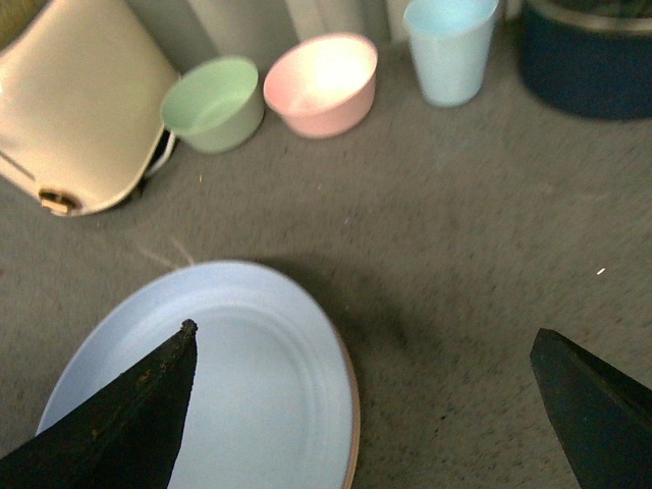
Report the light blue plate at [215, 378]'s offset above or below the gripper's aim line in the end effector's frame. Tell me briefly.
Move the gripper 0.158 m down.
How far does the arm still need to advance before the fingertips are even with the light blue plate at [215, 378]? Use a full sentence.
In the gripper's forward direction, the gap from the tips to the light blue plate at [215, 378] measures 0.131 m.
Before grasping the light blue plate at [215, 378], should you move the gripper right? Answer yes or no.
No.
